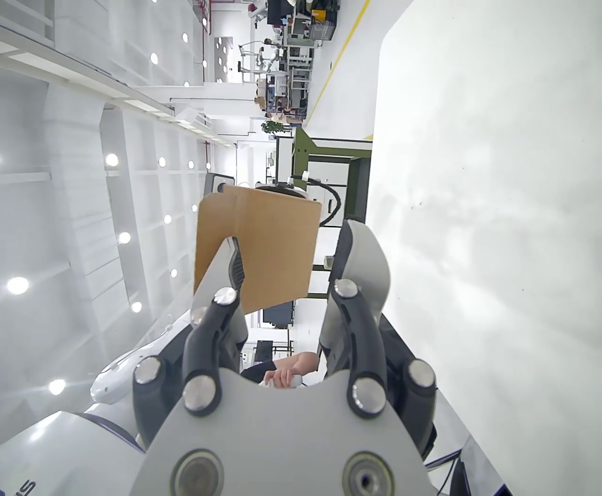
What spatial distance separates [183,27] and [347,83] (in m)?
5.303

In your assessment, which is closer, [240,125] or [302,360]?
[302,360]

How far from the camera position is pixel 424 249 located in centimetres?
35.2

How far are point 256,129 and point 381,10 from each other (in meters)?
4.773

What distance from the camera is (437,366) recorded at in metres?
0.321

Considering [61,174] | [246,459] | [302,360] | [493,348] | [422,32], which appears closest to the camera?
[246,459]

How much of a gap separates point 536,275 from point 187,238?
675.4 cm

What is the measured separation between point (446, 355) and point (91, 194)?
5.247 meters

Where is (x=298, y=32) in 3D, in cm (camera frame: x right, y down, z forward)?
(5.5, -281.0, 292.8)

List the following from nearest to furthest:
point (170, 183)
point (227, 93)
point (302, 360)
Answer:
point (302, 360) < point (227, 93) < point (170, 183)

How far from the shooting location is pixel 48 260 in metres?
3.234

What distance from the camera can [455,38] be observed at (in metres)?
0.262

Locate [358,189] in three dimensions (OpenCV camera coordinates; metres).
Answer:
(0.332, -0.254, 1.182)

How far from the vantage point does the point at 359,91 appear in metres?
2.107

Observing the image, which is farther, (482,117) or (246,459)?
(482,117)

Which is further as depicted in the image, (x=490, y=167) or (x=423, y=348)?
(x=423, y=348)

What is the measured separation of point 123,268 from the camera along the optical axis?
14.585ft

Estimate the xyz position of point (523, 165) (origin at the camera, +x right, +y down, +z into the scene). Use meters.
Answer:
(0.215, -0.067, 0.193)

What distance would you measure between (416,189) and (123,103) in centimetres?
556.8

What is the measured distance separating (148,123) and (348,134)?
460.8cm

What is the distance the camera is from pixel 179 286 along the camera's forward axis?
5.860 meters

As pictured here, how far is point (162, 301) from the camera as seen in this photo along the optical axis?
17.170 feet

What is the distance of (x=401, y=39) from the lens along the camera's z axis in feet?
1.276
